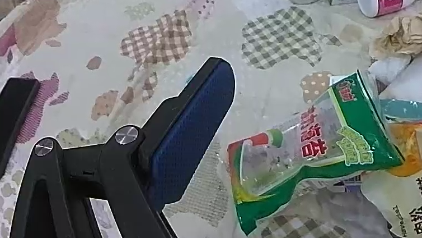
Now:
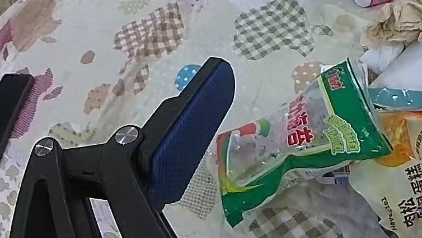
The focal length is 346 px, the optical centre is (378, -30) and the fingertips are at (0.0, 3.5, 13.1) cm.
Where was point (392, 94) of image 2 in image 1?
[402, 106]
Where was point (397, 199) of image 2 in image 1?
[408, 208]
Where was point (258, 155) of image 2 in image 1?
[272, 165]
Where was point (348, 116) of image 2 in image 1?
[360, 128]
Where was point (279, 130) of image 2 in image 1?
[291, 141]
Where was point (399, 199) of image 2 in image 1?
[410, 208]
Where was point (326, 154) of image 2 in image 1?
[339, 165]
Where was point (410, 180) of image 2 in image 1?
[420, 189]
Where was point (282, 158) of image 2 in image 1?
[297, 169]
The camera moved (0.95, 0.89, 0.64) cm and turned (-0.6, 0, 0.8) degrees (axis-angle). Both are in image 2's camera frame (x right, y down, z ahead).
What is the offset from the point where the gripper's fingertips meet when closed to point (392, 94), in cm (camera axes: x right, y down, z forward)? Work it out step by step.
Match in image 1: (402, 106)
Lens distortion: too large to triangulate
Estimated depth ≈ 25.6 cm
Right of the camera ≈ 1.1 cm
Down from the camera ≈ 9.6 cm
Offset = (right, down, depth) - fingertips = (1.1, 9.6, 25.6) - (0.0, 3.5, 13.1) = (1.1, 6.1, 12.5) cm
Would closing now pinch that exact spot? no
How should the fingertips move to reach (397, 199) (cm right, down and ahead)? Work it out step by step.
Match in image 1: (408, 208)
Lens distortion: too large to triangulate
Estimated depth ≈ 17.1 cm
Right of the camera ≈ 1.1 cm
Down from the camera ≈ 13.5 cm
Offset = (right, down, depth) - fingertips = (1.1, 13.5, 17.1) - (0.0, 3.5, 13.1) = (1.1, 10.0, 4.0) cm
Would closing now pinch that exact spot? no
